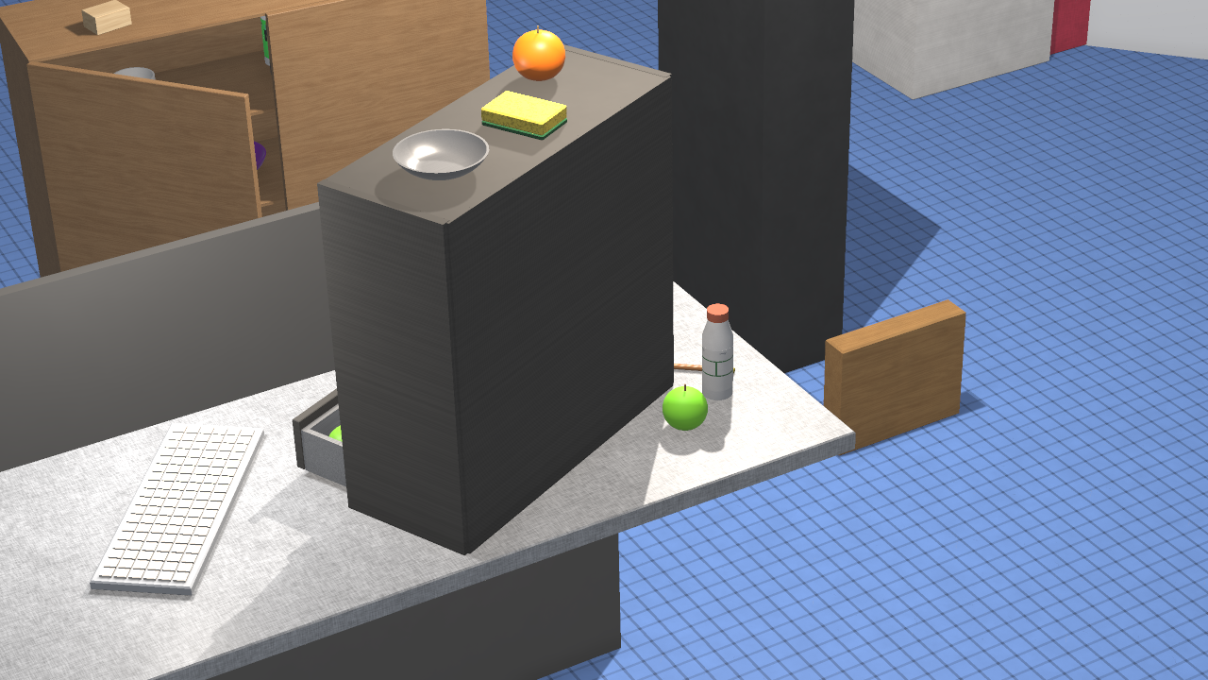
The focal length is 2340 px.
### Judge whether the bowl seen at x=441, y=153 lies more than 6 m away from the camera. Yes or no?
no

### is the camera less than 6.1 m away from the sponge seen at x=524, y=115
Yes or no?
yes

### What's the distance between the bottle seen at x=717, y=354 and the sponge seen at x=524, y=115?
0.50 m

### Kindly provide the distance between point x=92, y=53 and point x=138, y=529.
About 1.62 m, straight-line.

### Check whether point x=92, y=53 lies at a greater depth than the bottle seen at x=717, y=354. Yes or no?
yes

### Next, the distance between the keyboard seen at x=178, y=510 and the bowl seen at x=441, y=153.
About 0.59 m, straight-line.

### how far between point x=1184, y=530 and point x=161, y=456
About 2.12 m.

